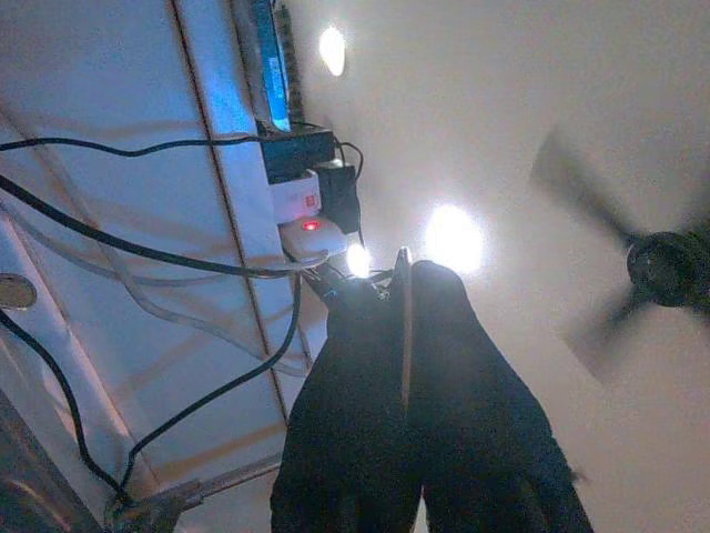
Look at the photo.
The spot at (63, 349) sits 386 mm from the camera.
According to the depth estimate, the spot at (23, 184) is 318 mm from the camera.
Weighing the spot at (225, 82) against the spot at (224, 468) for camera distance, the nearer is the spot at (225, 82).
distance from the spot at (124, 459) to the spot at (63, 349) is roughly 151 mm
